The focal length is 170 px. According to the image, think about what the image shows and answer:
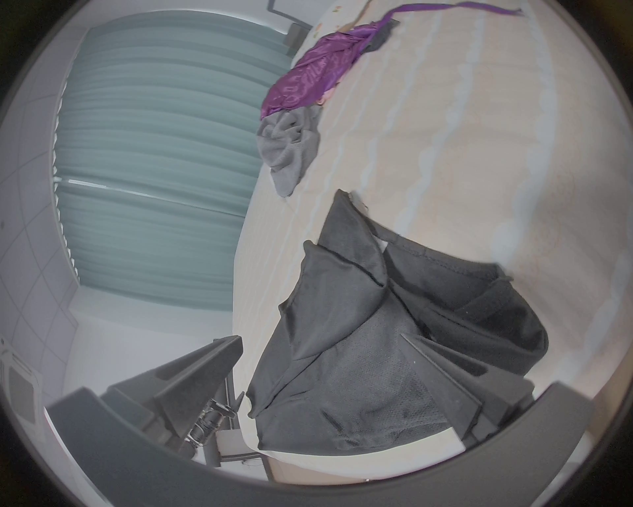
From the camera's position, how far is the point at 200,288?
6.354ft

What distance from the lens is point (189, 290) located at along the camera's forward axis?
1.894 meters

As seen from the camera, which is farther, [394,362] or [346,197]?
[346,197]

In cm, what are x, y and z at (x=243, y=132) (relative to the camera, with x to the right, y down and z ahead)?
(-61.0, -101.5, 117.5)

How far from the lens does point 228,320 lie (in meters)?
2.279

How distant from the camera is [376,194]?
16.3 cm

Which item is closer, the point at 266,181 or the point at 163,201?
the point at 266,181

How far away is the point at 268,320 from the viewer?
37.6 cm

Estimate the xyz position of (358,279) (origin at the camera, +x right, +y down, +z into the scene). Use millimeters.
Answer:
(37, 22, 148)

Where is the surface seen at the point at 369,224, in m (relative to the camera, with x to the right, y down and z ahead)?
(0.052, -0.029, 0.164)

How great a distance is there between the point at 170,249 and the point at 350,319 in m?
2.128

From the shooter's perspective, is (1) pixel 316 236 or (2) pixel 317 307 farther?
(1) pixel 316 236

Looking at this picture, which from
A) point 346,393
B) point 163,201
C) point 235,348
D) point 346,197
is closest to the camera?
point 235,348

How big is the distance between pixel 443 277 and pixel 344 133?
0.245 metres

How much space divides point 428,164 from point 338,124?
0.702ft

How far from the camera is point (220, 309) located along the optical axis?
90.04 inches

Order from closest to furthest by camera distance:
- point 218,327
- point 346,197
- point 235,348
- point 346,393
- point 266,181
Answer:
point 235,348 < point 346,393 < point 346,197 < point 266,181 < point 218,327

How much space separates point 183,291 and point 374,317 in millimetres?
2516

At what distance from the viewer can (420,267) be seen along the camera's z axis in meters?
0.113

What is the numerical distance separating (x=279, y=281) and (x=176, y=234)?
5.858ft

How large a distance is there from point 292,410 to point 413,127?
38.6 cm

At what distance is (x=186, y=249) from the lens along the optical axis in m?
1.596

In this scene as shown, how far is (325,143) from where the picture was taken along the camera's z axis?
0.281 m
